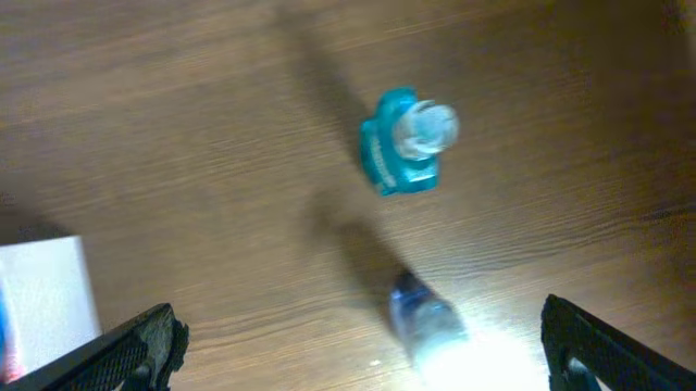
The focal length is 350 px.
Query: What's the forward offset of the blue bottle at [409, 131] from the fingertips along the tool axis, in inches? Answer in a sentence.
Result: Projected onto the approach axis, the distance from the fingertips to the blue bottle at [409, 131] comes to 5.6 in.
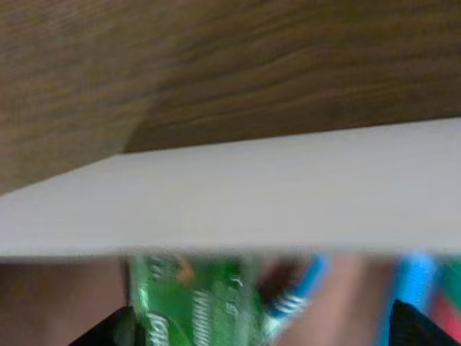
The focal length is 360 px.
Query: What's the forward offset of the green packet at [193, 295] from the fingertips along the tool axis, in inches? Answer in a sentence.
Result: Projected onto the approach axis, the distance from the fingertips to the green packet at [193, 295] comes to 0.9 in.
